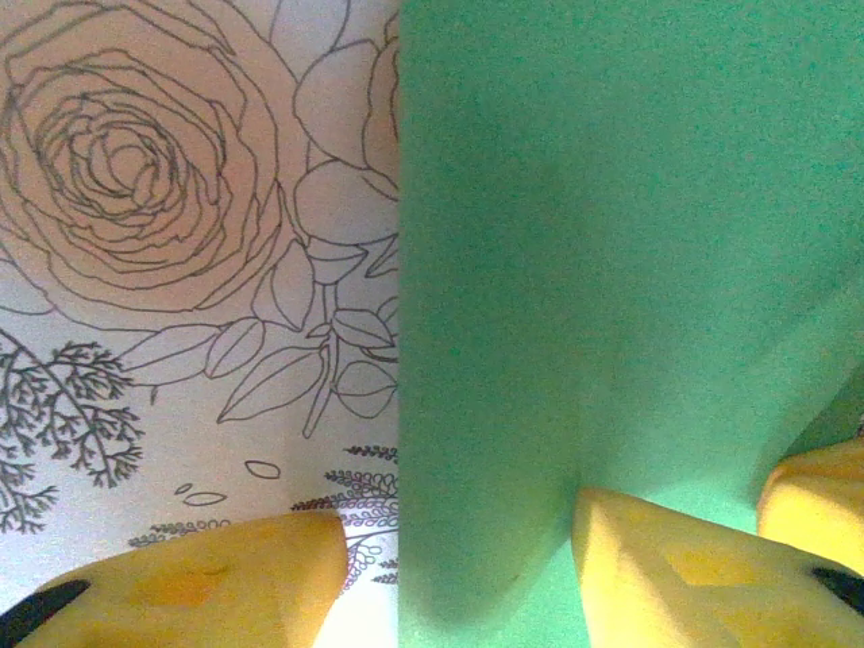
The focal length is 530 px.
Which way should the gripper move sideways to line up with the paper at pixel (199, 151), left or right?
left
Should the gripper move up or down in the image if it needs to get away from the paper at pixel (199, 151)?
down
